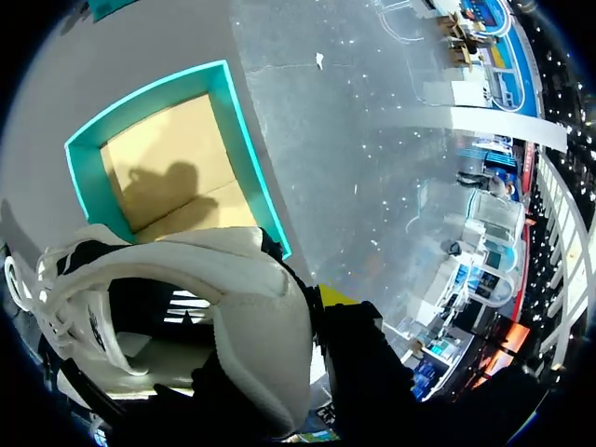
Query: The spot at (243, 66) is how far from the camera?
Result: The spot at (243, 66) sits 35.0 centimetres from the camera.
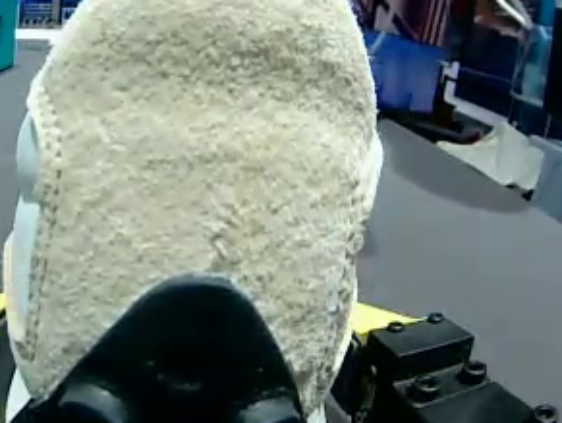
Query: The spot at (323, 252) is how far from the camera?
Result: The spot at (323, 252) sits 6.7 centimetres from the camera.
